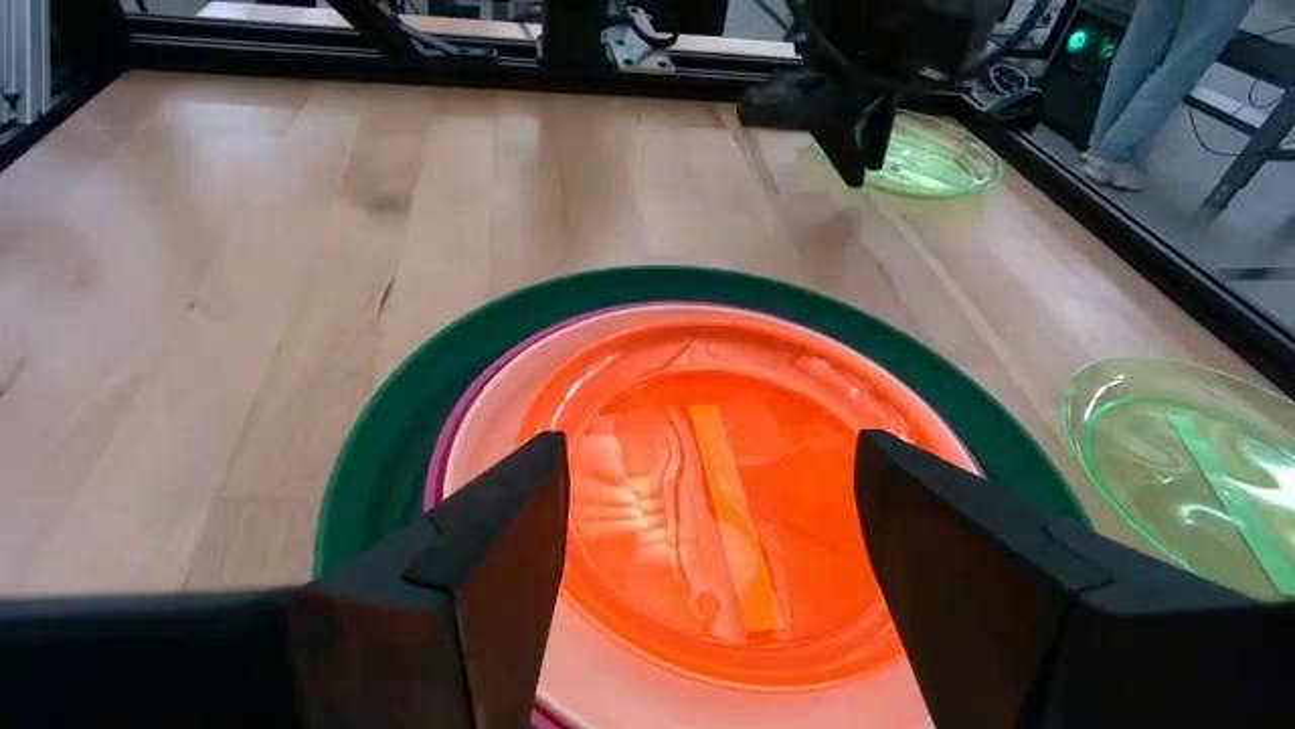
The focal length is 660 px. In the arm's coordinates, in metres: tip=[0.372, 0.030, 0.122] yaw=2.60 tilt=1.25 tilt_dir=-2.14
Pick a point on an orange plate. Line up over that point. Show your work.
Orange plate: at (719, 497)
Going straight down, the gripper lands: below the picture
Offset right in the picture ≈ 0.024 m
Offset up in the picture ≈ 0.084 m
Picture right, in the arm's axes = (cos(yaw), sin(yaw)) = (cos(2.60), sin(2.60)) = (-0.857, 0.516)
Picture up, in the arm's axes = (-sin(yaw), cos(yaw)) = (-0.516, -0.857)
Move = offset right · picture right + offset up · picture up = 0.024 · (-0.857, 0.516) + 0.084 · (-0.516, -0.857) = (-0.064, -0.060) m
Target = tip + move = (0.372, 0.030) + (-0.064, -0.060) = (0.308, -0.030) m
Length of the move = √((-0.064)² + (-0.060)²) = 0.088 m
Lined up already (within 0.02 m)? 0.088 ≥ 0.02, so no
